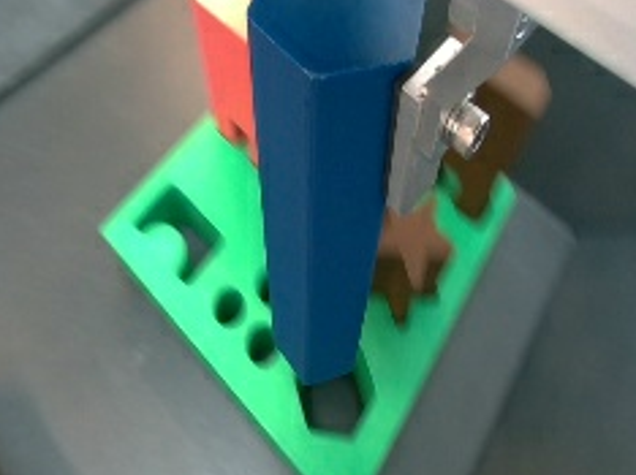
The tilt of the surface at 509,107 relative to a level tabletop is 89 deg.
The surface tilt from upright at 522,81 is 89 deg.
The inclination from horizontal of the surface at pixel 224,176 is 1 deg.
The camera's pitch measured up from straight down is 27 deg.
